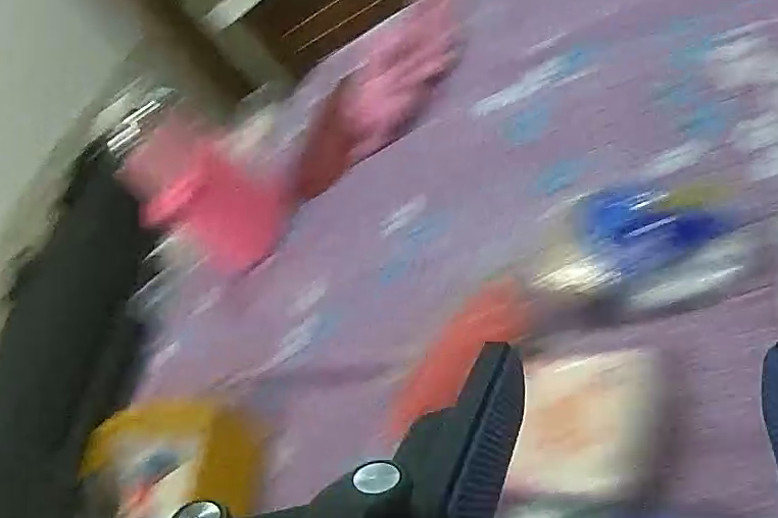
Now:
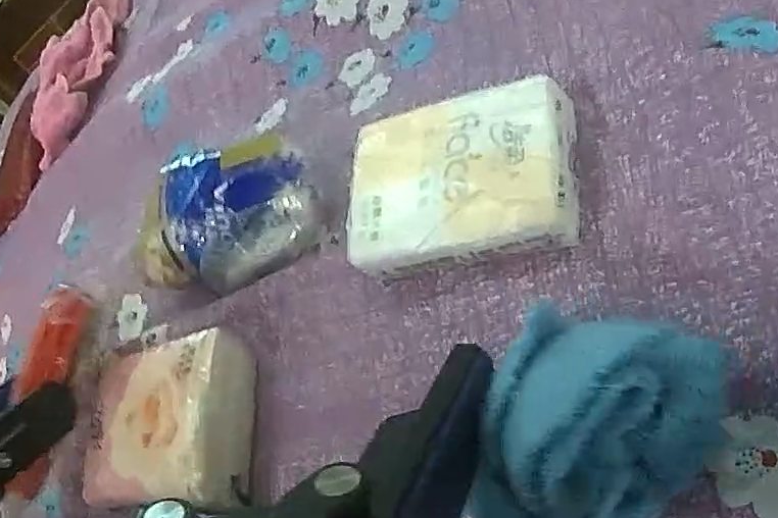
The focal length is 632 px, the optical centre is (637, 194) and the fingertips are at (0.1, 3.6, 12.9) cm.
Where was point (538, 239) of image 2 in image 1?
out of view
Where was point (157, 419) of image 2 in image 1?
[575, 422]
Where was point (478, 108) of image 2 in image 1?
out of view
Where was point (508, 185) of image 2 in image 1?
out of view
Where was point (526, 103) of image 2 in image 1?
out of view
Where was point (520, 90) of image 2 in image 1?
out of view
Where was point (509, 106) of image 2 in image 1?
out of view
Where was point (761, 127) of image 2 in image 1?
out of view
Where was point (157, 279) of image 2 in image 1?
[552, 293]
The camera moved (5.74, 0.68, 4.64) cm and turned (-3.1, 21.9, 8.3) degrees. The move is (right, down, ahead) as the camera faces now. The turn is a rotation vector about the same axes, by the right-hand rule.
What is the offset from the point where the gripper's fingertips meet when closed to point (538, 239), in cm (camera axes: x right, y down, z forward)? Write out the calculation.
In image 1: out of view, so can't triangulate
Estimated depth ≈ 15.6 cm
Right of the camera = (x − centre x) × depth ÷ focal length = (538 − 637) × 15.6 ÷ 632 = -2.4 cm
Down from the camera = (y − centre y) × depth ÷ focal length = (239 − 194) × 15.6 ÷ 632 = 1.1 cm
From the fingertips = (right, down, depth) − fingertips = (-2.4, 1.1, 15.6) − (0.1, 3.6, 12.9) = (-2.5, -2.5, 2.7) cm
Would the fingertips close on that exact spot? no
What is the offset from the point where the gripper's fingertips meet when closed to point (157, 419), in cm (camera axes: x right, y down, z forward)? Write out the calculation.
In image 1: (575, 422)
Lens distortion: too large to triangulate
Estimated depth ≈ 13.9 cm
Right of the camera ≈ -14.3 cm
Down from the camera ≈ 6.8 cm
From the fingertips = (right, down, depth) − fingertips = (-14.3, 6.8, 13.9) − (0.1, 3.6, 12.9) = (-14.4, 3.2, 1.0) cm
Would the fingertips close on that exact spot? no
